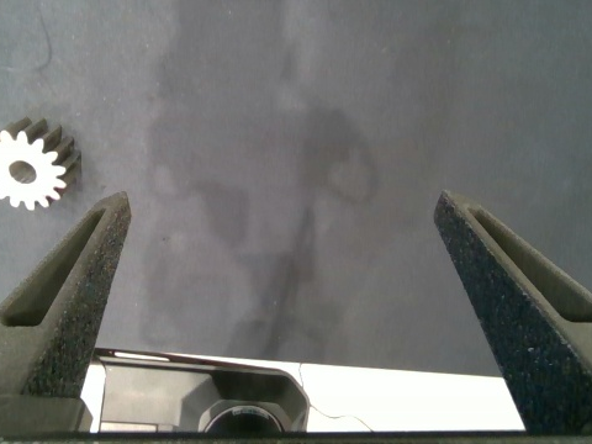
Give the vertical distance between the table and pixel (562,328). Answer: Measured up from the table, pixel (562,328) is at 20.7 centimetres.
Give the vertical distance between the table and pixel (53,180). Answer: Relative to the table, the height of pixel (53,180) is 3.4 centimetres.
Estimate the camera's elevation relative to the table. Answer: The lens's height over the table is 25.9 centimetres.
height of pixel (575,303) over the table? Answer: Measured up from the table, pixel (575,303) is at 20.0 centimetres.
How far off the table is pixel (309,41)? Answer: Pixel (309,41) is 0.0 centimetres above the table.
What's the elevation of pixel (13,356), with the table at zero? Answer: Relative to the table, the height of pixel (13,356) is 20.9 centimetres.
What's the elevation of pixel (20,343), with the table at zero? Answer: Pixel (20,343) is 20.6 centimetres above the table.
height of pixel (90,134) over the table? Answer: Relative to the table, the height of pixel (90,134) is 0.0 centimetres.
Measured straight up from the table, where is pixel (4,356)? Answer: Measured up from the table, pixel (4,356) is at 20.9 centimetres.
